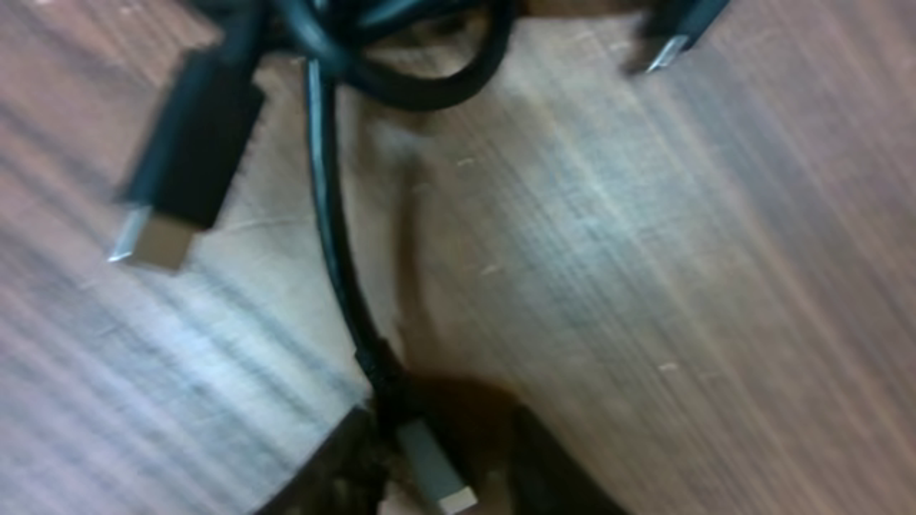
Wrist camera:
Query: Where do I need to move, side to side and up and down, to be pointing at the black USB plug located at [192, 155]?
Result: left: 1.4 inches / up: 2.3 inches
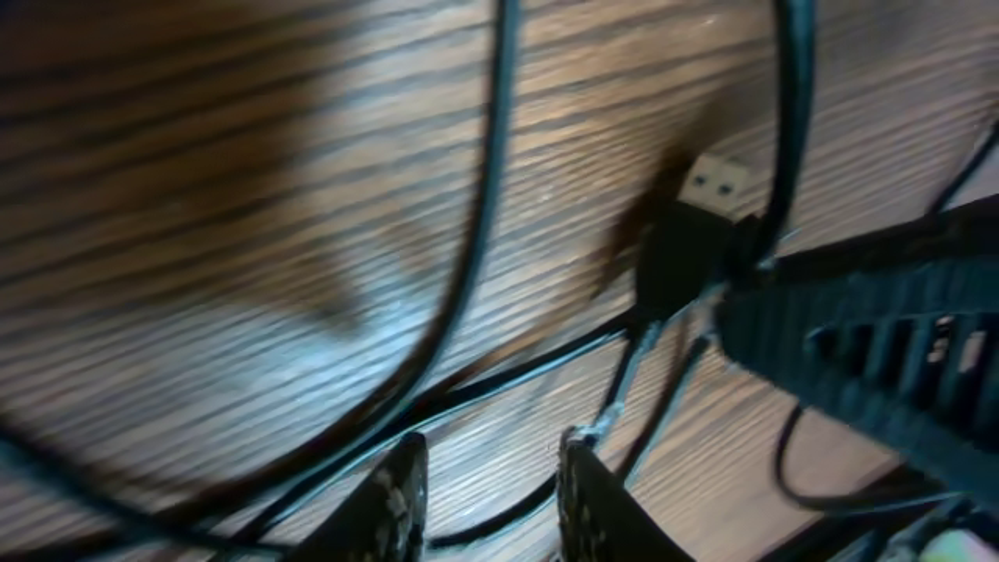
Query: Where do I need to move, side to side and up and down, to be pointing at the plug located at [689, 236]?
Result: right: 1.7 inches / up: 1.3 inches
